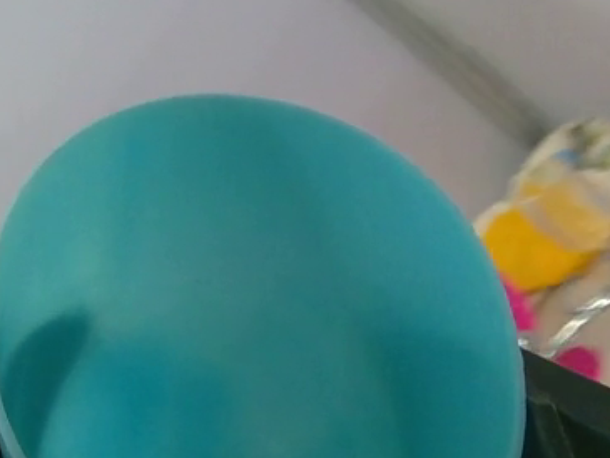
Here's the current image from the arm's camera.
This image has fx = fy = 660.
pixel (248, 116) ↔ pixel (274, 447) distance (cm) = 6
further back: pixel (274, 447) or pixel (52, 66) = pixel (52, 66)
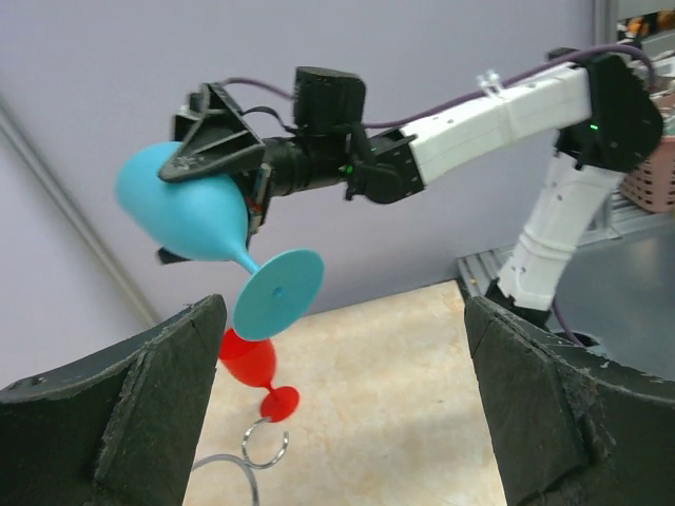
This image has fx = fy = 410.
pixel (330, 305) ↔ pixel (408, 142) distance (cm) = 62
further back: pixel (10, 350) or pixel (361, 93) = pixel (10, 350)
